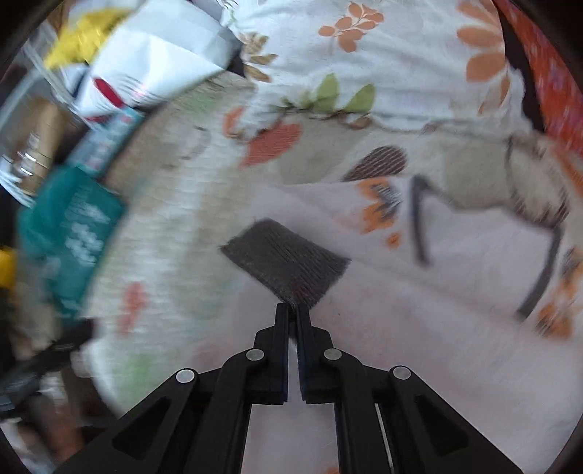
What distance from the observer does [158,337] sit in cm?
21.6

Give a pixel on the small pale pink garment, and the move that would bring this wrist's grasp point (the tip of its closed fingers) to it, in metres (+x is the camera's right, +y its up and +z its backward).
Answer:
[419,328], offset (0.090, -0.017, 0.001)

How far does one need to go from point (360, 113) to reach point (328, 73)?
2.55 inches

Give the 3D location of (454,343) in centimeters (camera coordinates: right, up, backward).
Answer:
(11.2, -6.1, -11.0)

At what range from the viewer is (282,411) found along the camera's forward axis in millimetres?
139

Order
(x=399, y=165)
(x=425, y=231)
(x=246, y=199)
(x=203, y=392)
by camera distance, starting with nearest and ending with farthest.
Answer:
(x=203, y=392), (x=425, y=231), (x=399, y=165), (x=246, y=199)

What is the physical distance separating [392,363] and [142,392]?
0.271 meters

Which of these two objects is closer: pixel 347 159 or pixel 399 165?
pixel 399 165

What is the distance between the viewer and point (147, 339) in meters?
0.220

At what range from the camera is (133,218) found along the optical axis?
0.345 m

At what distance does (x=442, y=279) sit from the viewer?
133mm

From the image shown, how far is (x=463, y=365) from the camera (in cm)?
10.0

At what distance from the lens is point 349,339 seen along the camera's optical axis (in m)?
0.149

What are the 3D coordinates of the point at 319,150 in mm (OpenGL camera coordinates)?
(37, 115, -236)

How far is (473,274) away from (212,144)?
38.9cm

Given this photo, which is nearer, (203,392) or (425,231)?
(203,392)

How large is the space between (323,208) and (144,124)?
54.0 centimetres

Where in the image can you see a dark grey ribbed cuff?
(286, 264)

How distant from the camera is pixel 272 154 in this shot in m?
0.265
